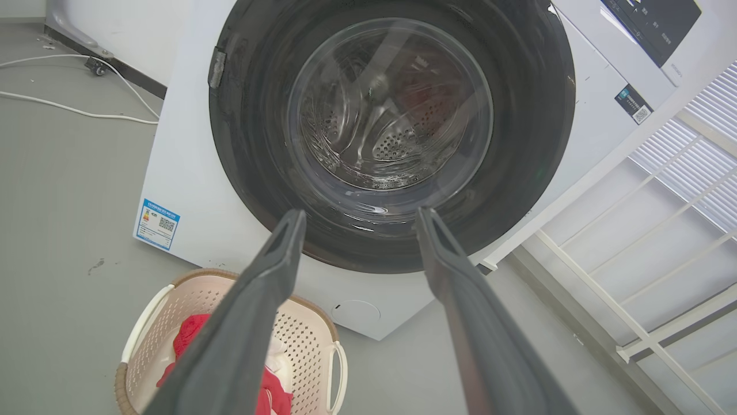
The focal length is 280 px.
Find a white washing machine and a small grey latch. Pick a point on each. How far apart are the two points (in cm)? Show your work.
White washing machine: at (357, 111), depth ≈ 44.6 cm
Small grey latch: at (216, 74), depth ≈ 35.2 cm
Gap in the image plane ≈ 17.7 cm
Depth gap = 44.6 - 35.2 = 9.4 cm
Distance = √(gap in the image plane² + depth gap²) = √(17.7² + 9.4²) = 20.0 cm
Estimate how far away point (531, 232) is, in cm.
122.5
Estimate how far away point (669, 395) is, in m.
1.333
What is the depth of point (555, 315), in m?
1.508
